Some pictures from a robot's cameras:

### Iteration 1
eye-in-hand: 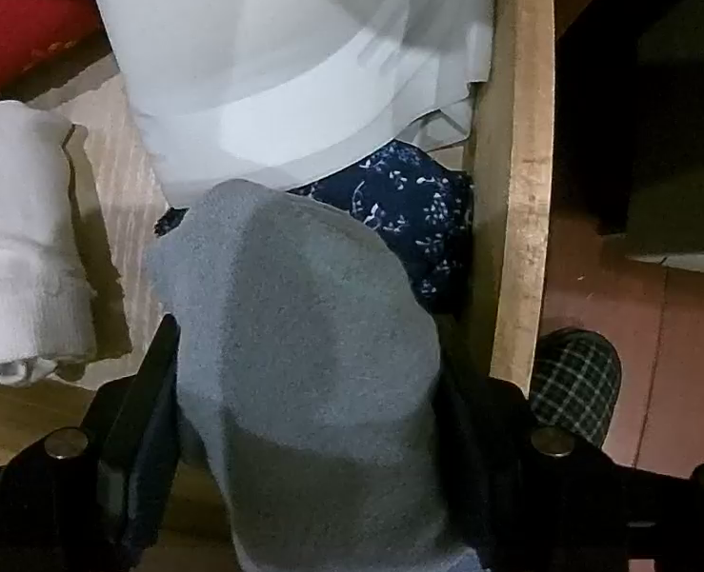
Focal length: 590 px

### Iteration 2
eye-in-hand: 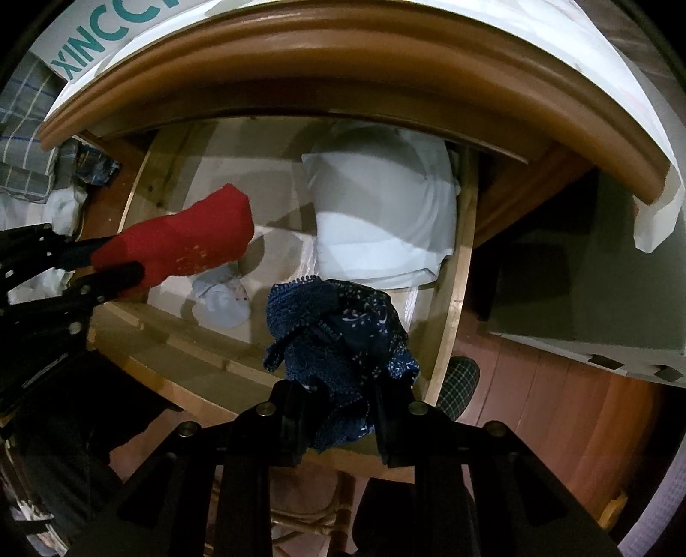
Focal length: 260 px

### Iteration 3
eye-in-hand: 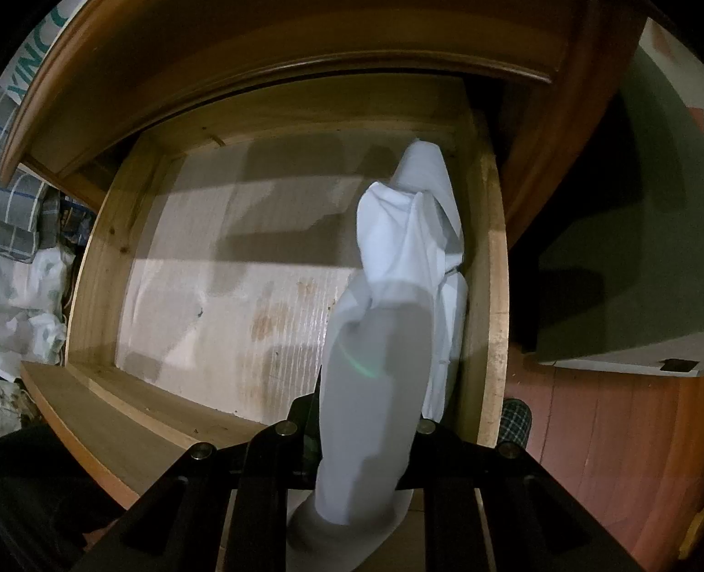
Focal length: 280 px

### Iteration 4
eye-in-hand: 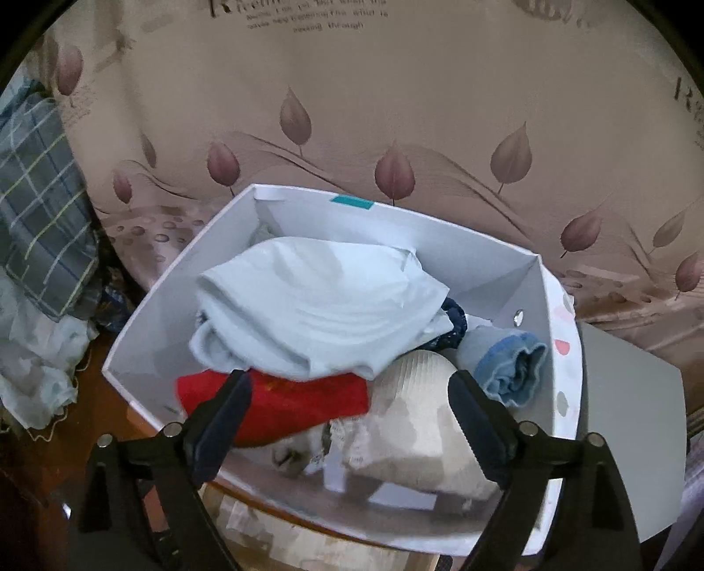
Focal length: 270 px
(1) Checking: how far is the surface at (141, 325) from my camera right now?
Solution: 15.5cm
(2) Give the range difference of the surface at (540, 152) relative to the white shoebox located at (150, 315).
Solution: 6.5cm
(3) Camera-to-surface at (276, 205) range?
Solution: 25.8cm
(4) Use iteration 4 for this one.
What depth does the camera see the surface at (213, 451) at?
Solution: 6.8cm
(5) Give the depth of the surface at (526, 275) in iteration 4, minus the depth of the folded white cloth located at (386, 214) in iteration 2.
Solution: 3.0cm
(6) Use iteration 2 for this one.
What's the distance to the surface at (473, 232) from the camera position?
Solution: 17.9cm
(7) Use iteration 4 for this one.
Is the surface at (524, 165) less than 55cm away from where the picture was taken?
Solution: Yep
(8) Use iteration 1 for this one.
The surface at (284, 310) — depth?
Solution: 9.5cm
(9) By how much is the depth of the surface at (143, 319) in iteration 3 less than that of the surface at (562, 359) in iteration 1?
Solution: 17.8cm
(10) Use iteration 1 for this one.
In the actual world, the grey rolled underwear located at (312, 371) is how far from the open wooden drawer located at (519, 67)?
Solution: 8.2cm
